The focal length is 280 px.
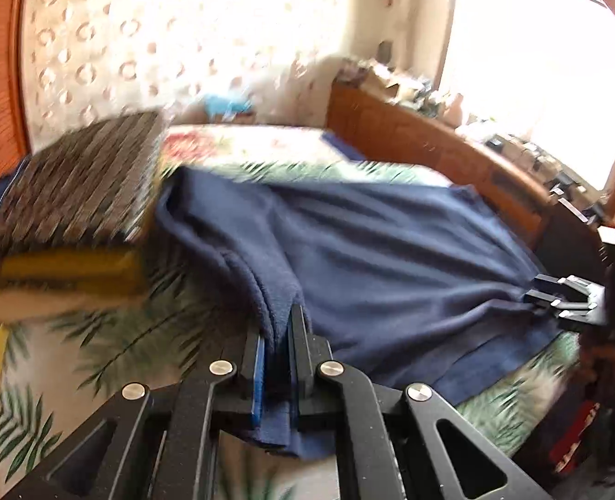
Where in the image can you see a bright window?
[542, 88]

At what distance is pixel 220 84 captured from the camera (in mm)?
1658

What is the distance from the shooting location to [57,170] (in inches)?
7.23

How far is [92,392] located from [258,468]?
4.41 inches

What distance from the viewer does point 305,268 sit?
0.25 meters

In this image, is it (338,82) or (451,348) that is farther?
(338,82)

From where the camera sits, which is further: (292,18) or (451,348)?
(292,18)

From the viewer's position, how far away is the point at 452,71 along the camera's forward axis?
150.2 centimetres

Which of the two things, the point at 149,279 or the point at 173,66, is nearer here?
the point at 149,279

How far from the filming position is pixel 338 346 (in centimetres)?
18.9

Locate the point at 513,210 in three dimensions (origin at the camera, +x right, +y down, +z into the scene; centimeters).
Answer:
(97.6, -17.6, 106.8)

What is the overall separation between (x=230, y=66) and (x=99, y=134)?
1.79 metres

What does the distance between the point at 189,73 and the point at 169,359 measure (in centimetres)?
195.5

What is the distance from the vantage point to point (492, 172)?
1.12 metres

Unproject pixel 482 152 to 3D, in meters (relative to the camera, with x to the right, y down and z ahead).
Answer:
(0.872, -0.463, 1.142)

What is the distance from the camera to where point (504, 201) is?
1.10 metres

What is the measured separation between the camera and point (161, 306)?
0.19 m

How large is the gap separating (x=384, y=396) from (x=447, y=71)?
214.0cm
